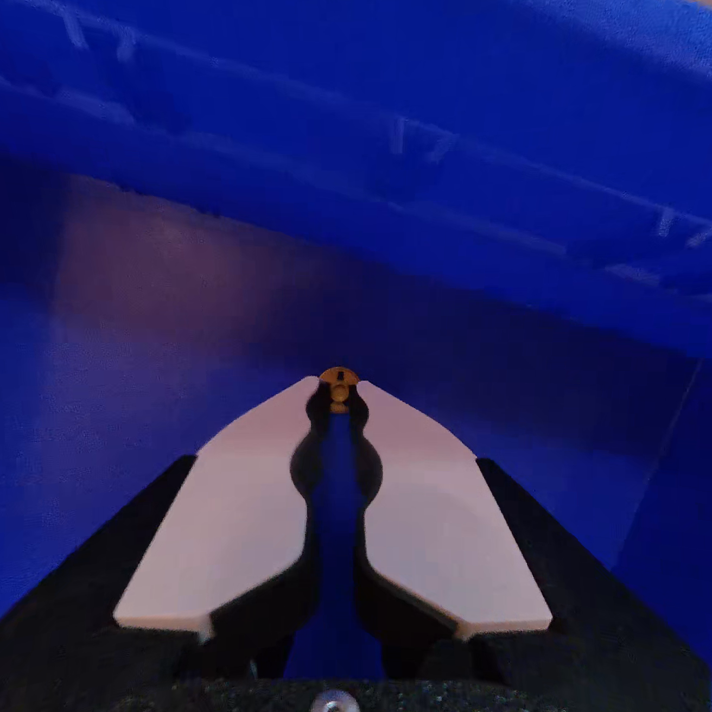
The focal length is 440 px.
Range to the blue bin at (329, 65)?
approx. 6.3cm
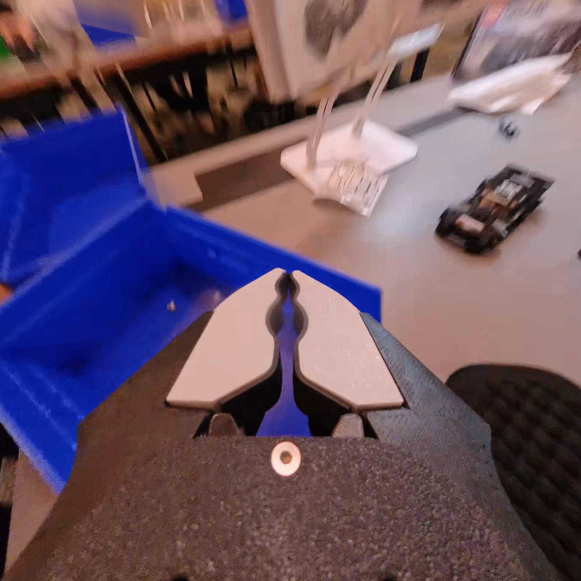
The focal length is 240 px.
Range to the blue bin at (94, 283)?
approx. 26.9cm
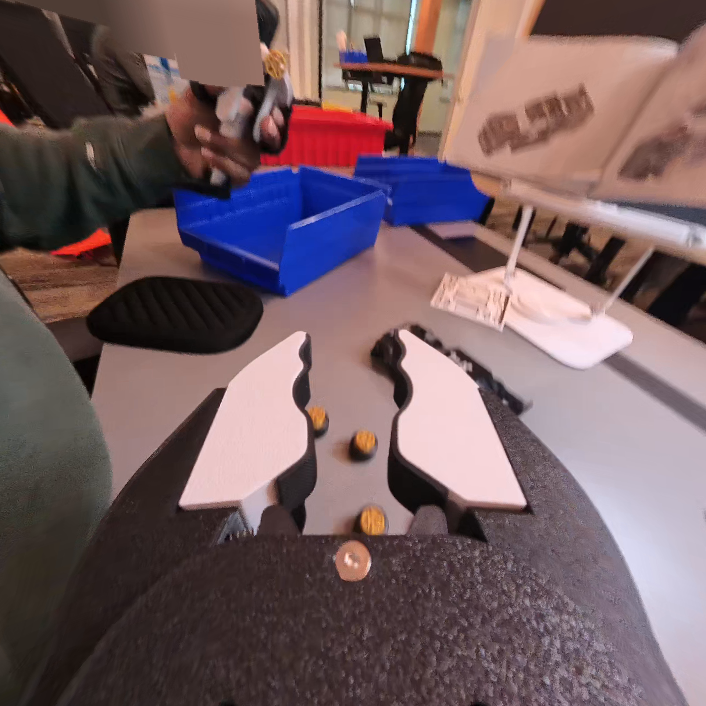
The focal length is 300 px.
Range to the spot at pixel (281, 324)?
approx. 37.9cm
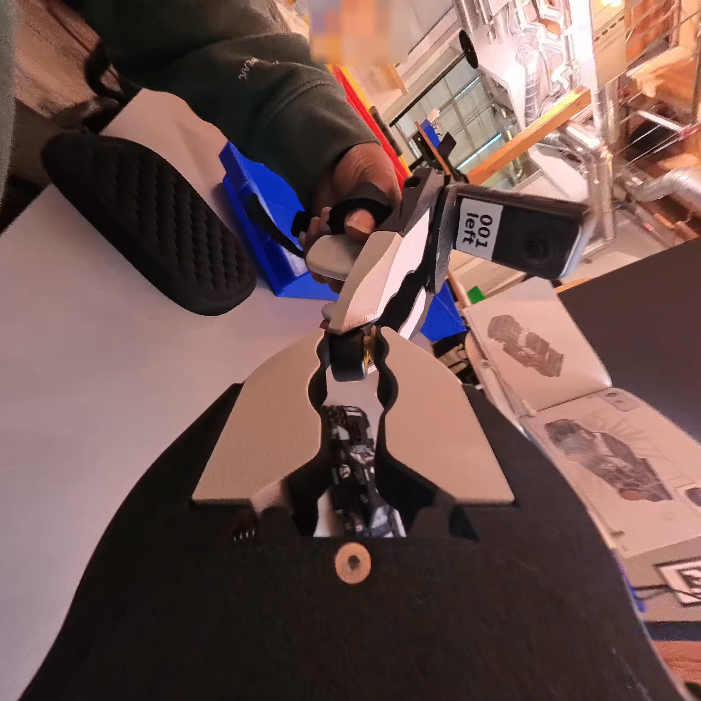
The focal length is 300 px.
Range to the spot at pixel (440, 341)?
approx. 264.5cm
